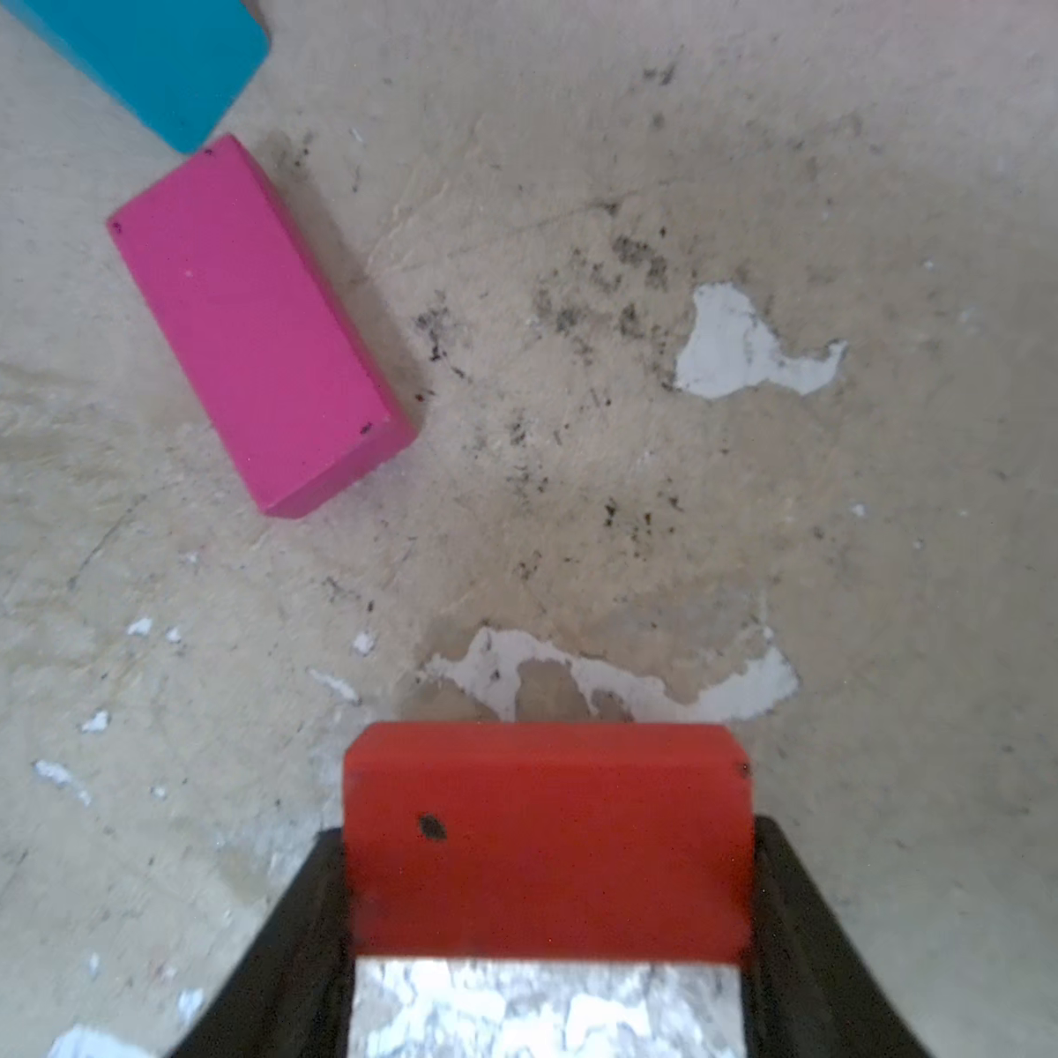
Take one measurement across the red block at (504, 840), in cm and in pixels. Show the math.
Physical span ~ 5.9 cm
Endpoints: (343, 838), (753, 844)
Span in pixels = sqrt((753 - 343)**2 + (844 - 838)**2) = 410 px
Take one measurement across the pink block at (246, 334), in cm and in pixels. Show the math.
Physical span ~ 2.9 cm
Endpoints: (185, 371), (329, 287)
Span in pixels = sqrt((329 - 185)**2 + (371 - 287)**2) = 167 px
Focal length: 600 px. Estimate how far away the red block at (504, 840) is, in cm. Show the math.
Distance = focal length * physical span / span in pixels = 600 * 5.9 / 410 = 8.6 cm
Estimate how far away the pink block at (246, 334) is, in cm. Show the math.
Distance = focal length * physical span / span in pixels = 600 * 2.9 / 167 = 10.4 cm
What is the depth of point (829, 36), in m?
0.116
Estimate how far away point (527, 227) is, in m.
0.118
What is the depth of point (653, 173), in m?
0.117
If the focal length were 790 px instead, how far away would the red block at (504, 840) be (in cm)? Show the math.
Distance = focal length * physical span / span in pixels = 790 * 5.9 / 410 = 11.4 cm
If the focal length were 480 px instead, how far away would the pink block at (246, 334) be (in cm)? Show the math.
Distance = focal length * physical span / span in pixels = 480 * 2.9 / 167 = 8.3 cm
